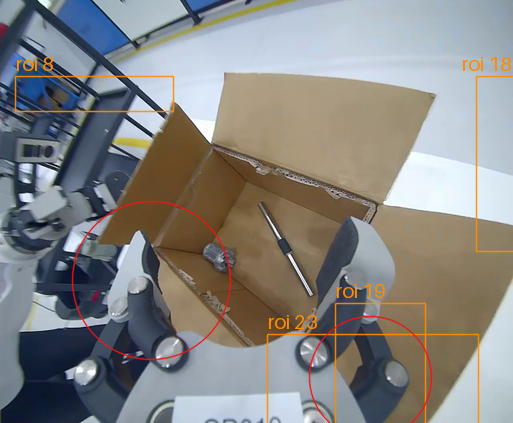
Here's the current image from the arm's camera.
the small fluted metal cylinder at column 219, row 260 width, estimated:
1.7 inches.
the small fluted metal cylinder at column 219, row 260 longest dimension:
2.9 inches.
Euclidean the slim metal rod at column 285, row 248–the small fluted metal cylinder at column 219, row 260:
5.3 inches.
